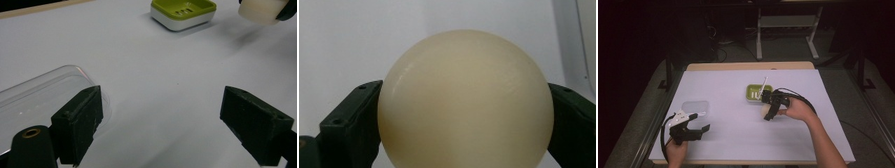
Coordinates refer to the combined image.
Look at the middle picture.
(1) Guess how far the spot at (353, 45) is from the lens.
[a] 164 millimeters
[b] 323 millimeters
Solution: a
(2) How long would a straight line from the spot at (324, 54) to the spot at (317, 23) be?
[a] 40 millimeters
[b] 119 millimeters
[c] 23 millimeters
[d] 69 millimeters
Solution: c
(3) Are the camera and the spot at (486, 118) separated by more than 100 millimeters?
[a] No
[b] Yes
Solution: a
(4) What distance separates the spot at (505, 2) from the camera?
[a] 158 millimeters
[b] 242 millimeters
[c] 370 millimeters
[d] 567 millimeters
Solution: a
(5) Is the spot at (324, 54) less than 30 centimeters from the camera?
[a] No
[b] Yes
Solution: b
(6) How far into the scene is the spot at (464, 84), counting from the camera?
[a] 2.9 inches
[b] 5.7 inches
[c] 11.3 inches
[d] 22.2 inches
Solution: a
